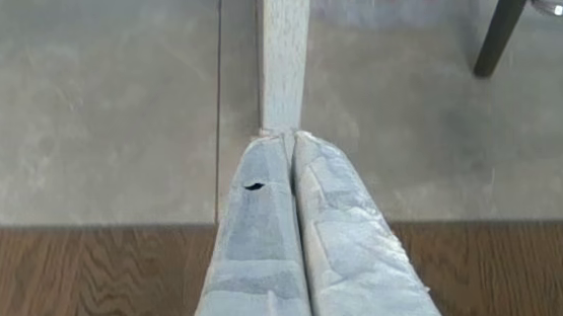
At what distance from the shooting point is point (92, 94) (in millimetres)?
1002

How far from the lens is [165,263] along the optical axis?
2.734 ft

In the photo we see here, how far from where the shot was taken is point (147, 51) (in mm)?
1063

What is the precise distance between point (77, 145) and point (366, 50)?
1.563 feet

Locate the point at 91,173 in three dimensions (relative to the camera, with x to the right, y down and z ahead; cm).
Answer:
(-27.0, 2.3, 91.4)

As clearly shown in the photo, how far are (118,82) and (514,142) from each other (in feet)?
1.960

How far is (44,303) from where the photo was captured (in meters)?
0.791

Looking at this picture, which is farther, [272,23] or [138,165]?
[138,165]

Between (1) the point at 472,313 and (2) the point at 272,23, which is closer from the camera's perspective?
(2) the point at 272,23

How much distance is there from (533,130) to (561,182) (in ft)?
0.310

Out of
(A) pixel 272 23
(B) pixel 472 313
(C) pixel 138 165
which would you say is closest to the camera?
(A) pixel 272 23

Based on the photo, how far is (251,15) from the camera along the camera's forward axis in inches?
44.16

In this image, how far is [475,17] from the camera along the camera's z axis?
112.8 centimetres

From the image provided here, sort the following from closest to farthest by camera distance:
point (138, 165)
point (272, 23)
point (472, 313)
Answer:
point (272, 23), point (472, 313), point (138, 165)

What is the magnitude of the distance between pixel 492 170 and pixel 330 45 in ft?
1.066

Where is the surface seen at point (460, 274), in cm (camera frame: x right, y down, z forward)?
(22.1, 14.9, 84.1)

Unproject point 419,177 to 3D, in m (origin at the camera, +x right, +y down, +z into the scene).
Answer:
(0.187, 0.029, 0.928)

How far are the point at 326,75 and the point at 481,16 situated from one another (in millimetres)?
295

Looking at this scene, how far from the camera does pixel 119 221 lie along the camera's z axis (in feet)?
2.847

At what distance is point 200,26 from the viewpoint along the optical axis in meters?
1.103

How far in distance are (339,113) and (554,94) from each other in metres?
0.327

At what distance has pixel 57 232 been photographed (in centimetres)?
85.4
